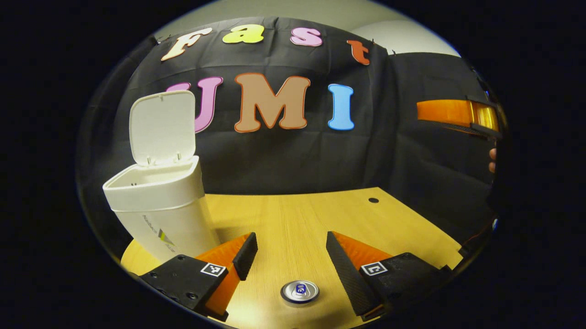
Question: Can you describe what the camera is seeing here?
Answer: A gripper with orange and black fingers reaches over a light wooden table, seen through a round fisheye view. A white bin with its lid raised stands on the left, and a small round metallic object sits between the fingers. Behind the table, colourful letters are fixed to a black cloth.

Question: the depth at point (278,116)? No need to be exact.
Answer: The scene depth at point (278,116) is 24 inches.

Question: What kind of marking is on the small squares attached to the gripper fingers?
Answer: Black and white marker patterns

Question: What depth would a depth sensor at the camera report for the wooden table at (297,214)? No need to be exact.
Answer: Seen from the camera, the wooden table at (297,214) lies at a depth of 19 inches.

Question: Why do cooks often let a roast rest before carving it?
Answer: Resting helps the meat hold on to its juices when it is cut.

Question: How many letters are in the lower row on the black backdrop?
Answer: There are three letters in the lower row.

